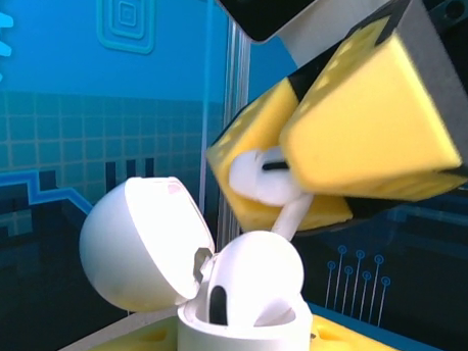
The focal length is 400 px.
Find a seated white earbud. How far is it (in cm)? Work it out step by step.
Pixel: (256, 277)
Opposite edges: (209, 279), (302, 279)
Apparent span = 302 - 209 = 93 px
Real span ≈ 1.5 cm
Distance from the camera = focal length × real span / apparent span = 400 × 1.5 / 93 = 6.5 cm
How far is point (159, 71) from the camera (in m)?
0.718
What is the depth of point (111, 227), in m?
0.054
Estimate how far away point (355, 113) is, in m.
0.089
